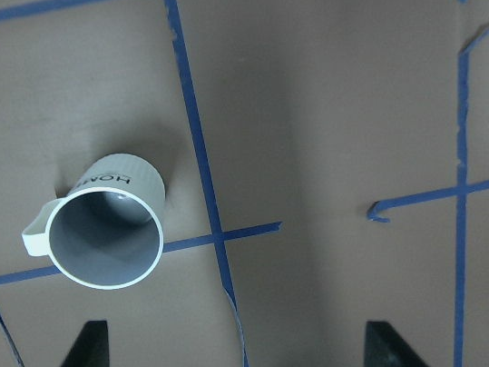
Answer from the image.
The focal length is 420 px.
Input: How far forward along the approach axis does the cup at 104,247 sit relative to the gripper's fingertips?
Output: ~19.9 cm
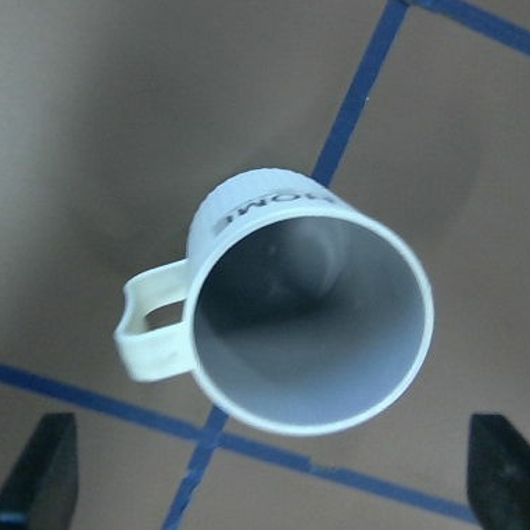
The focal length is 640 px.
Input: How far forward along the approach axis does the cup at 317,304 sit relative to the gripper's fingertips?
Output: ~14.0 cm
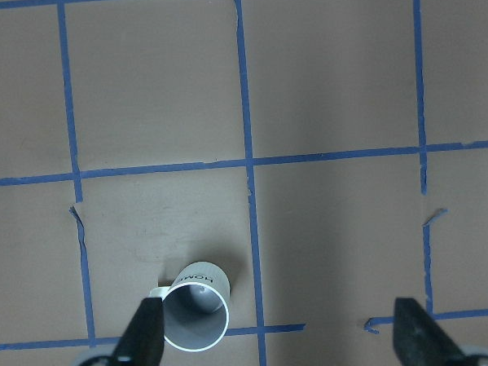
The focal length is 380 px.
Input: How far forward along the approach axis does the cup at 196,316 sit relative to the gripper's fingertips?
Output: ~33.8 cm
